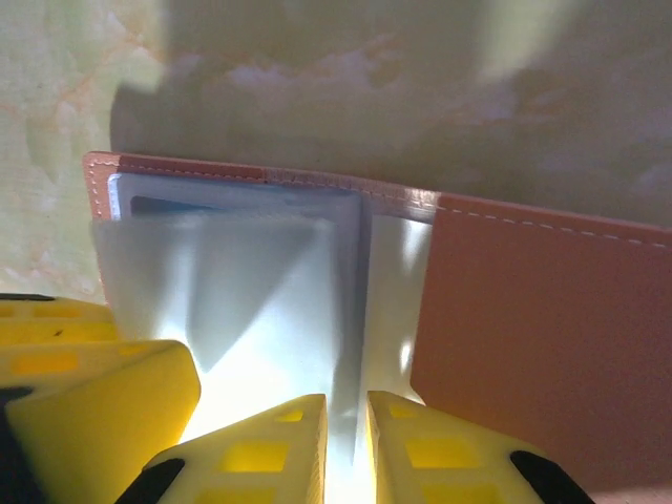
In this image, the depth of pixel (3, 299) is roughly ten centimetres.
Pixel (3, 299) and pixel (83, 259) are three centimetres apart.
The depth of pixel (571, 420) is eight centimetres.
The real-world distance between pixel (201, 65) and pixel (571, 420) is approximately eleven centimetres.
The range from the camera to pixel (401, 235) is eight centimetres.
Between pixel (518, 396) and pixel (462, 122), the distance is five centimetres.
